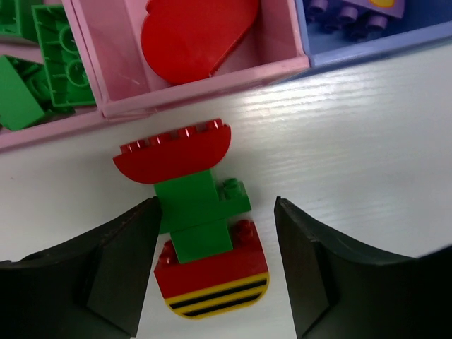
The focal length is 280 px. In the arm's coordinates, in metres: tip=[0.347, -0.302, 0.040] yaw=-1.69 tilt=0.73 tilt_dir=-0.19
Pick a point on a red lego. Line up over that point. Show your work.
Red lego: pixel (195, 150)
Going straight down, the gripper lands at: (216, 204)
Gap right in the picture ≈ -0.011 m
Gap up in the picture ≈ 0.030 m
Picture right, in the arm's axes = (cos(yaw), sin(yaw)) = (cos(-1.69), sin(-1.69)) = (-0.119, -0.993)
Picture up, in the arm's axes = (-sin(yaw), cos(yaw)) = (0.993, -0.119)
Move = gap right * picture right + gap up * picture up = -0.011 * (-0.119, -0.993) + 0.030 * (0.993, -0.119) = (0.031, 0.007) m
Goal = tip + move = (0.347, -0.302) + (0.031, 0.007) = (0.378, -0.295) m
Distance to move = sqrt(0.031^2 + 0.007^2) = 0.032 m
Lined up before the move (within 0.02 m)? 0.032 >= 0.02, so no
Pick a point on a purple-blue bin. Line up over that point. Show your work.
Purple-blue bin: pixel (344, 32)
Going straight down, the gripper lands at: (216, 204)
Gap right in the picture ≈ 0.075 m
Gap up in the picture ≈ 0.096 m
Picture right, in the arm's axes = (cos(yaw), sin(yaw)) = (cos(-1.69), sin(-1.69)) = (-0.119, -0.993)
Picture up, in the arm's axes = (-sin(yaw), cos(yaw)) = (0.993, -0.119)
Move = gap right * picture right + gap up * picture up = 0.075 * (-0.119, -0.993) + 0.096 * (0.993, -0.119) = (0.086, -0.086) m
Goal = tip + move = (0.347, -0.302) + (0.086, -0.086) = (0.433, -0.388) m
Distance to move = sqrt(0.086^2 + (-0.086)^2) = 0.122 m
Lined up before the move (within 0.02 m)? 0.122 >= 0.02, so no
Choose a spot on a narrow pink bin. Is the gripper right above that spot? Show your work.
Narrow pink bin: pixel (106, 18)
Going straight down, the gripper lands at: (216, 204)
Gap right in the picture ≈ -0.046 m
Gap up in the picture ≈ 0.086 m
Picture right, in the arm's axes = (cos(yaw), sin(yaw)) = (cos(-1.69), sin(-1.69)) = (-0.119, -0.993)
Picture up, in the arm's axes = (-sin(yaw), cos(yaw)) = (0.993, -0.119)
Move = gap right * picture right + gap up * picture up = -0.046 * (-0.119, -0.993) + 0.086 * (0.993, -0.119) = (0.091, 0.035) m
Goal = tip + move = (0.347, -0.302) + (0.091, 0.035) = (0.438, -0.267) m
Distance to move = sqrt(0.091^2 + 0.035^2) = 0.097 m
Lined up (within 0.02 m)? 0.097 >= 0.02, so no
